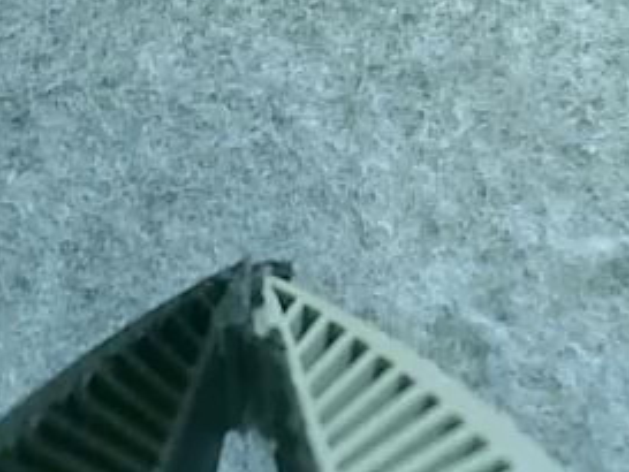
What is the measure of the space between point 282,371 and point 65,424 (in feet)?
0.080

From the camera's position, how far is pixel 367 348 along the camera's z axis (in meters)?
0.115

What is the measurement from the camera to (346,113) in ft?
0.633

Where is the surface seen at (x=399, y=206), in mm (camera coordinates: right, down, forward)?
(15, -5, 188)

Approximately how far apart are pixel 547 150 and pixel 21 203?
0.321 ft

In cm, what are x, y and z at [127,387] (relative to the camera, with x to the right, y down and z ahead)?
(-1.9, 1.6, 11.0)

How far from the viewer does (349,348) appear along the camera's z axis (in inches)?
4.57

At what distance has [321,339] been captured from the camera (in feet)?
0.392

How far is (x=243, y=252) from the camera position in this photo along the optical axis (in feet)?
0.619

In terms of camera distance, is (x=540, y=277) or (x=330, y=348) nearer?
(x=330, y=348)

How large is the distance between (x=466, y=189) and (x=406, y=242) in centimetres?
1.5

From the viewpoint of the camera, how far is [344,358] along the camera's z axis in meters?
0.115

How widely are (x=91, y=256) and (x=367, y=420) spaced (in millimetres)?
99

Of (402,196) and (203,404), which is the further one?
(402,196)

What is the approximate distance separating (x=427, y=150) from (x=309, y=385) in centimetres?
8.8

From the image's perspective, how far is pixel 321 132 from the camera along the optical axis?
0.193m

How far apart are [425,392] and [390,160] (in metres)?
0.088

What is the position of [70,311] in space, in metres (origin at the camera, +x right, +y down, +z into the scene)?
(-0.044, 0.014, 0.189)

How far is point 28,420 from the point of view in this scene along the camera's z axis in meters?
0.102

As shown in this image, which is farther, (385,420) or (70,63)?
(70,63)

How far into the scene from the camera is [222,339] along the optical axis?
0.401 ft
